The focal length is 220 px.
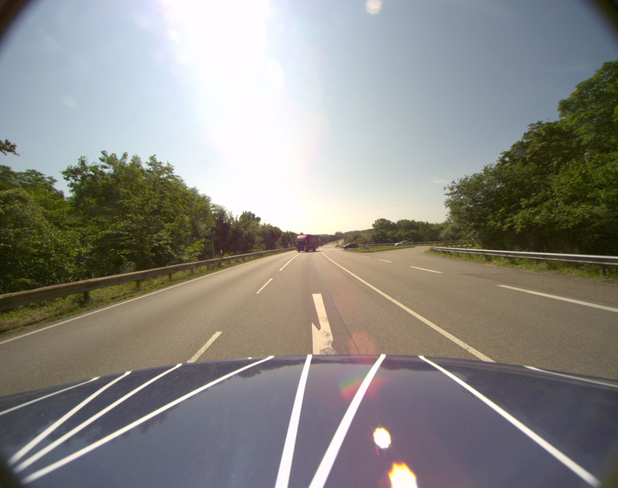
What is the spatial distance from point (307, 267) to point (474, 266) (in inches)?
397

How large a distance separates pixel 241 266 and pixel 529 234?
24267 mm

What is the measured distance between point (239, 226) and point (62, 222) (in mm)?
20287

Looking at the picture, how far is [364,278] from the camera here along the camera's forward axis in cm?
962

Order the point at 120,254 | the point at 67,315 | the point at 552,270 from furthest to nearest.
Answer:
the point at 120,254 > the point at 552,270 > the point at 67,315

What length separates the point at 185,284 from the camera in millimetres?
9753

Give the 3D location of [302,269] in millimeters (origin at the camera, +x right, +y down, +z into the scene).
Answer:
(-490, 1479, 13699)

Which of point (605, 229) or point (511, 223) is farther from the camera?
point (511, 223)

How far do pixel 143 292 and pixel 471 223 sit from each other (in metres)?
25.9

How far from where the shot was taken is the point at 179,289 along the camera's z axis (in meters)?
8.69

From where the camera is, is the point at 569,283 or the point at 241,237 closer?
the point at 569,283

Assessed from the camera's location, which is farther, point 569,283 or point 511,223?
point 511,223

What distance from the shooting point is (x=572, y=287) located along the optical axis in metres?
6.89

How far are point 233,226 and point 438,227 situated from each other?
70547mm

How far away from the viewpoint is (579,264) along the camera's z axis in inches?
315

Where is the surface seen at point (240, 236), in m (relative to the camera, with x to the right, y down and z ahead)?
(-10.28, -1.54, 32.09)

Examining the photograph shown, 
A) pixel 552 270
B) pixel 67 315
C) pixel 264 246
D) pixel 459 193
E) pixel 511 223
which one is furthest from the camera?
pixel 264 246

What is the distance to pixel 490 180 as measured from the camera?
66.9 ft

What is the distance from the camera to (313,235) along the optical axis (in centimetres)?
4883

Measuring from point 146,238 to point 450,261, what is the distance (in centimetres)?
2126

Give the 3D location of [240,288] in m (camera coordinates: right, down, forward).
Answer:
(-2.72, 1.65, 8.49)

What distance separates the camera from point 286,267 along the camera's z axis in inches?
604

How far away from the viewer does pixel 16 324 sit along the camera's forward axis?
5.15 metres
